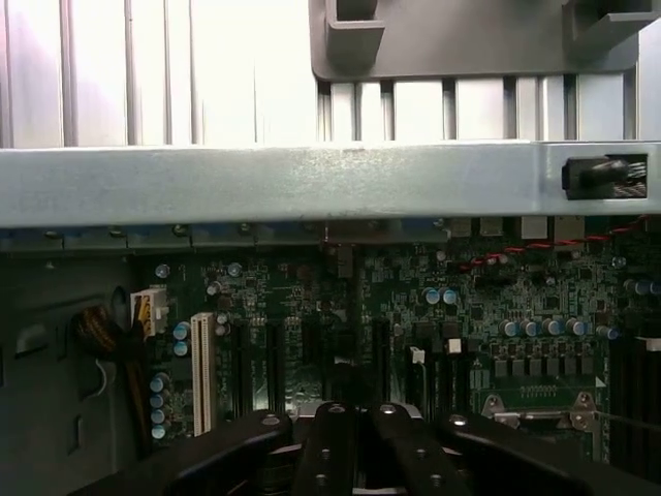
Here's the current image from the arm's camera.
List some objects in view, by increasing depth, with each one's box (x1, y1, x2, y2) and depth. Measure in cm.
black cable bundle: [71, 305, 152, 459]; 16.8 cm
gray plastic bracket: [309, 0, 661, 82]; 22.8 cm
green computer motherboard: [136, 219, 661, 461]; 24.1 cm

